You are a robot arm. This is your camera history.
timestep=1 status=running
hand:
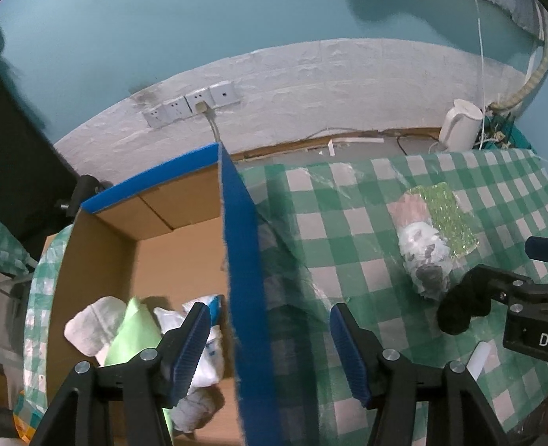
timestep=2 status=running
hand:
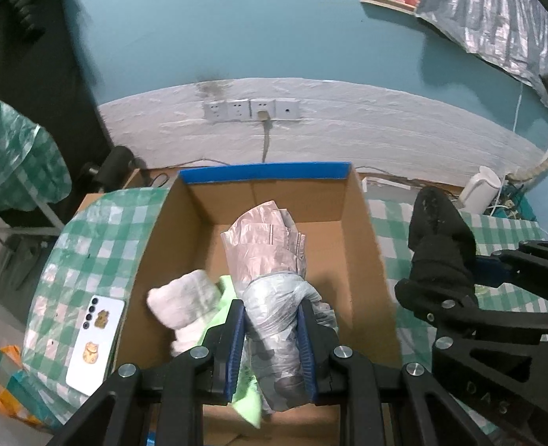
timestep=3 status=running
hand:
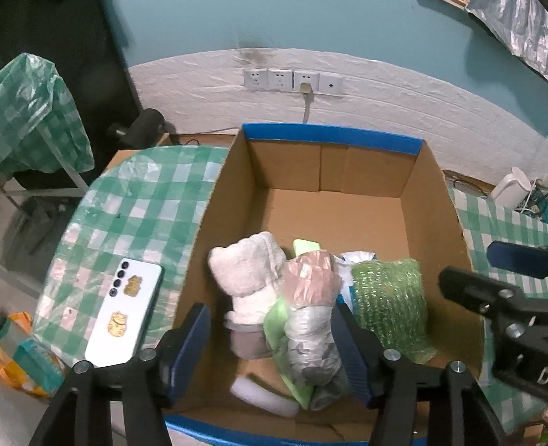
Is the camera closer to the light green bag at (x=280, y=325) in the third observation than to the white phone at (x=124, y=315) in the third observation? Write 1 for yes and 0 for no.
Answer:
1
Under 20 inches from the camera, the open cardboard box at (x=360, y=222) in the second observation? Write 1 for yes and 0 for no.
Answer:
1
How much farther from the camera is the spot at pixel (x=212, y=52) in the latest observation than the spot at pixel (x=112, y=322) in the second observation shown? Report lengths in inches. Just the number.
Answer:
15.4
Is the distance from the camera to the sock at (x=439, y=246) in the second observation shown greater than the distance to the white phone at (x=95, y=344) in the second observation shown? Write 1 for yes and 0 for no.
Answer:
0
